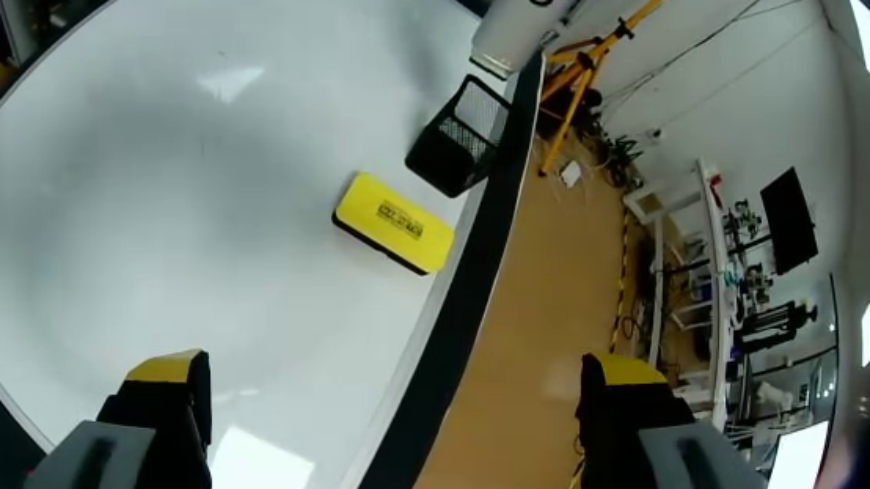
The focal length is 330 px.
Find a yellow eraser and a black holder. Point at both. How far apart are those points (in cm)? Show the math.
Yellow eraser: pixel (376, 214), depth ≈ 29.2 cm
Black holder: pixel (453, 153), depth ≈ 38.1 cm
Offset in the image plane ≈ 11.1 cm
Depth offset = 38.1 - 29.2 = 8.9 cm
Distance = sqrt(offset in the image plane^2 + depth offset^2) = sqrt(11.1^2 + 8.9^2) = 14.2 cm
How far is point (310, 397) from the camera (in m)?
0.24
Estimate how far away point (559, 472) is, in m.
1.12
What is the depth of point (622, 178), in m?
2.14
